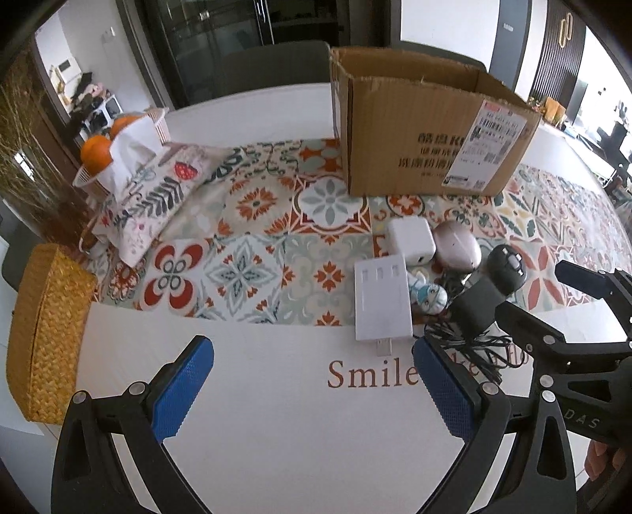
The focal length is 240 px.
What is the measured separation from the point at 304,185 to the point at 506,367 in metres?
0.32

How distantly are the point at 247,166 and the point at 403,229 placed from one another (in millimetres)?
245

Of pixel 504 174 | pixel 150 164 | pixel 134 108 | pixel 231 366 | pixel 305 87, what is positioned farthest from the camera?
pixel 134 108

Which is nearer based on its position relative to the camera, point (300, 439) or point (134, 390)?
point (134, 390)

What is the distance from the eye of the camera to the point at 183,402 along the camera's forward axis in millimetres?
75

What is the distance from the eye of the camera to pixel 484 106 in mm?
148

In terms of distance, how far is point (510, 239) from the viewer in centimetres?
23.7

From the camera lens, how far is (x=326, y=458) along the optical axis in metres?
0.16

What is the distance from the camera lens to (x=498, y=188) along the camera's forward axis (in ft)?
0.83

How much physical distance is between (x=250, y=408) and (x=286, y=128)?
418 mm

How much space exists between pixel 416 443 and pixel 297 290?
0.604ft

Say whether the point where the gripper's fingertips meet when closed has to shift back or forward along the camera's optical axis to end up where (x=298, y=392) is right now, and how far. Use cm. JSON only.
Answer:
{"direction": "forward", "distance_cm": 5.9}

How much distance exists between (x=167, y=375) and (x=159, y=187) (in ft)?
0.91

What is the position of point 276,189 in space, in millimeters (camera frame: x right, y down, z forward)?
(-48, -103, 301)

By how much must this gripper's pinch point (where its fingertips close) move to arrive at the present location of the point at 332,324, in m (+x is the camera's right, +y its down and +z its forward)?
(0.017, 0.015, 0.085)

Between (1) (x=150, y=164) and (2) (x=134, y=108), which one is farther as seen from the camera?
(2) (x=134, y=108)

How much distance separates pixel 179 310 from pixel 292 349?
132 millimetres

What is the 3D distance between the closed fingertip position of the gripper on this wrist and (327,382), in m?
0.09

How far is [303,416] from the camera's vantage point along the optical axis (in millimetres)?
180

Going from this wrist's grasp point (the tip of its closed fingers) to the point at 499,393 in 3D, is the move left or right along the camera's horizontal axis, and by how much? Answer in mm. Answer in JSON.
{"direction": "right", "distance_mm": 64}

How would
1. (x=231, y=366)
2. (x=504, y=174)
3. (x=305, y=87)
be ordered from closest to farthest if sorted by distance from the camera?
(x=231, y=366), (x=504, y=174), (x=305, y=87)

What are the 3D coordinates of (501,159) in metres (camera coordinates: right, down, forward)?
(0.226, -0.132, 0.205)

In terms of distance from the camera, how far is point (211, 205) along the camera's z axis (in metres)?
0.30

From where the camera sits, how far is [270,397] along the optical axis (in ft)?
0.62

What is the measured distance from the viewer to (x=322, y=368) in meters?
0.20

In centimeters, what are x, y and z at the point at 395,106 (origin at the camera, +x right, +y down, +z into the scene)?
(7.1, -14.1, 16.7)

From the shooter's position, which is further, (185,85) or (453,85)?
(185,85)
